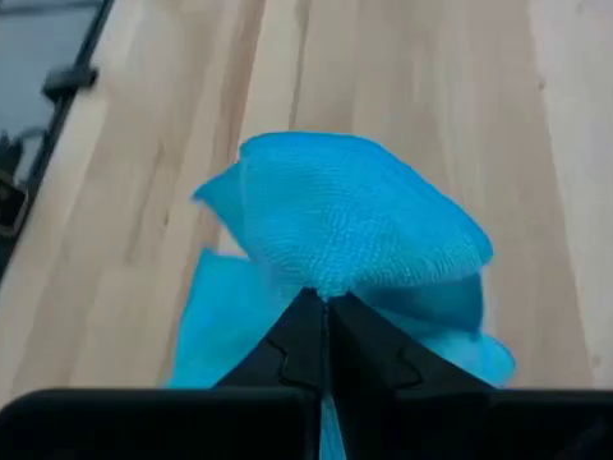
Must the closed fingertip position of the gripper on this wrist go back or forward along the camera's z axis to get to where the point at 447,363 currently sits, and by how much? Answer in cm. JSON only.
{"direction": "back", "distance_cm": 4.3}

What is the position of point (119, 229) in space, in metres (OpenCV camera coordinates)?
(-0.153, -0.001, 0.327)

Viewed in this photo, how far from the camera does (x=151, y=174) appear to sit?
346 mm

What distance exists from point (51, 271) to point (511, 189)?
0.352m

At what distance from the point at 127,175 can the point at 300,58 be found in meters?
0.187

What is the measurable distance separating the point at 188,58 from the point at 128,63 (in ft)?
0.220

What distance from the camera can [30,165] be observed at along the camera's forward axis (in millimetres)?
365

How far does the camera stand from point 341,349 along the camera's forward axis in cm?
8.3

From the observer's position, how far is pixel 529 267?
26.8cm

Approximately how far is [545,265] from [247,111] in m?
0.254

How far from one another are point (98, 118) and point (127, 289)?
0.602ft

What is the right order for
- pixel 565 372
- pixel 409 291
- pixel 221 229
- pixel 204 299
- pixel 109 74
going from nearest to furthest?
pixel 409 291 → pixel 565 372 → pixel 204 299 → pixel 221 229 → pixel 109 74

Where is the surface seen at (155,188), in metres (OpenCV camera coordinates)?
(-0.127, -0.035, 0.339)

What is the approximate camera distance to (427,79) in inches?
13.47

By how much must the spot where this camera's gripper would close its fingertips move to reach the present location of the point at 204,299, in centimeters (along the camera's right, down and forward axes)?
(-7.5, 2.9, 17.6)

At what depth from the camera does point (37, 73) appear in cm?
170.9

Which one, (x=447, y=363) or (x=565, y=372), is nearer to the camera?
(x=447, y=363)

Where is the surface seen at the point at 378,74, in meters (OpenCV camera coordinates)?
(0.060, -0.130, 0.353)

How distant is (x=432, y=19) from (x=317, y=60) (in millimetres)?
106

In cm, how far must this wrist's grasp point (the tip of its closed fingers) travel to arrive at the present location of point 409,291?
2.5

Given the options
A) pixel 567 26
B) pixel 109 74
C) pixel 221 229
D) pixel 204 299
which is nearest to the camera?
pixel 204 299

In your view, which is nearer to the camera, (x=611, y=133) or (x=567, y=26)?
(x=611, y=133)

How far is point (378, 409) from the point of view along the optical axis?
64 mm

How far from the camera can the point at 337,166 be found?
0.121m

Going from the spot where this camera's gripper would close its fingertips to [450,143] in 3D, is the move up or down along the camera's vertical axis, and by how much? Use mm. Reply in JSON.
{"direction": "up", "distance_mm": 83}

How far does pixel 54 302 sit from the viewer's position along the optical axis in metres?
0.308

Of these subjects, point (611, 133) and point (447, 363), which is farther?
point (611, 133)
